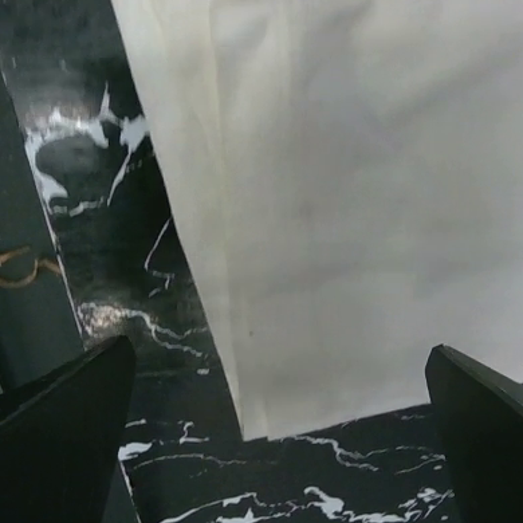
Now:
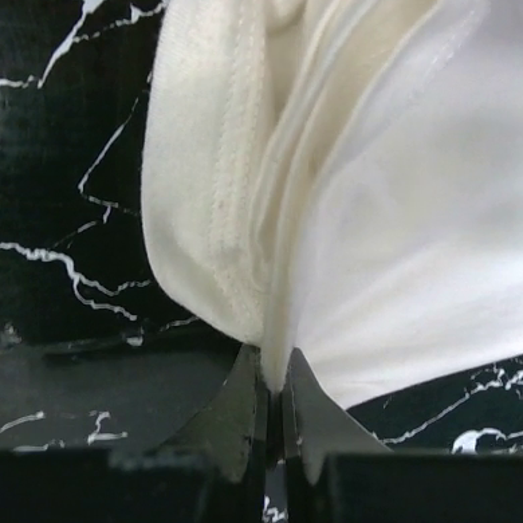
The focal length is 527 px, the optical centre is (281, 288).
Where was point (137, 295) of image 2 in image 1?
[199, 338]
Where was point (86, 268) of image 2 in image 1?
[159, 320]
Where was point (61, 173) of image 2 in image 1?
[131, 258]
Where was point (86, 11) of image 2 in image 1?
[130, 151]
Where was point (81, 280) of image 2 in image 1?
[156, 329]
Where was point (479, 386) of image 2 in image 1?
out of view
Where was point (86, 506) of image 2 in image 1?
on the gripper
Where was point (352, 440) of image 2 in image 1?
on the gripper
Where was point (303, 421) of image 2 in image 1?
on the gripper
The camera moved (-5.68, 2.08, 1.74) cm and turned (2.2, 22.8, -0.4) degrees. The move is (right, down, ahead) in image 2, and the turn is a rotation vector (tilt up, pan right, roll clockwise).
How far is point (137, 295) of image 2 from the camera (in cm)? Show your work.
Match in image 1: (199, 338)
Lens distortion: small
Without the rotation = (199, 338) rotated by (-2.2, -22.8, 0.4) degrees = (-45, 367)
Parallax in x = -45 - 137 = -182 px
Pixels from centre = -45 - 281 = -326 px
Depth = (focal length · move right - pixels from centre · move ahead) / parallax = (527 · (-5.68) - (-326) · 1.74) / (-182) = (-2993.36 - (-567.24)) / (-182) = -2426.12 / (-182) = 13.3 cm
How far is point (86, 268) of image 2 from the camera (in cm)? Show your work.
Match in image 1: (159, 320)
Lens distortion: small
Without the rotation = (159, 320) rotated by (-2.2, -22.8, 0.4) degrees = (-101, 347)
Parallax in x = -101 - 86 = -187 px
Pixels from centre = -101 - 281 = -382 px
Depth = (focal length · move right - pixels from centre · move ahead) / parallax = (527 · (-5.68) - (-382) · 1.74) / (-187) = (-2993.36 - (-664.68)) / (-187) = -2328.68 / (-187) = 12.5 cm
